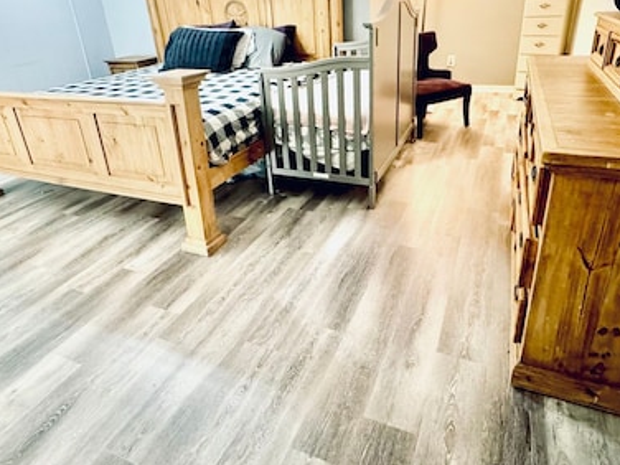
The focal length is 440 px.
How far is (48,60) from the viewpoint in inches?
178

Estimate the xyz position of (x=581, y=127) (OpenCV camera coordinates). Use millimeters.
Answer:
(769, -297, 1249)

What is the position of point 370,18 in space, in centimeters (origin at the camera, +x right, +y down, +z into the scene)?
(52, -185, 383)

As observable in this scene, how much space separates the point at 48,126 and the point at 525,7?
472cm

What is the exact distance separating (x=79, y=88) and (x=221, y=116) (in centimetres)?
185

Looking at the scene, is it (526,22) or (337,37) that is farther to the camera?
(526,22)

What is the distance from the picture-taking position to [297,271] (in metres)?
2.24

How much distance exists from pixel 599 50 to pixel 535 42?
3.23 meters

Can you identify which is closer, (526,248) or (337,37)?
(526,248)

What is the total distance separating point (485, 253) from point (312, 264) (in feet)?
2.97

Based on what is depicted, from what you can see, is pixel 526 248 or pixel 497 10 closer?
pixel 526 248

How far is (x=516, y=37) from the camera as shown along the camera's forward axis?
16.6 ft

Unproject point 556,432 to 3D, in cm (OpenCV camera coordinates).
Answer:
(76, 62, 136)

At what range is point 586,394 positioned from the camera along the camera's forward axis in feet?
4.63

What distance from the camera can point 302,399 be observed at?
60.4 inches

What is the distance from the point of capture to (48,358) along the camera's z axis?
177 centimetres

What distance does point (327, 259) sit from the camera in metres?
2.33

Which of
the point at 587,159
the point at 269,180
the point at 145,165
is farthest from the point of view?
the point at 269,180

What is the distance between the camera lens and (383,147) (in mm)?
2956

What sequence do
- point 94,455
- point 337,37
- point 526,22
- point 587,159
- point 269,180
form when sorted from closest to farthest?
point 587,159 < point 94,455 < point 269,180 < point 337,37 < point 526,22

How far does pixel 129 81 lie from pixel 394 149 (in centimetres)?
235

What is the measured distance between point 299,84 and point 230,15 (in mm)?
2066

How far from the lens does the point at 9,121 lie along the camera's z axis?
2.80 m
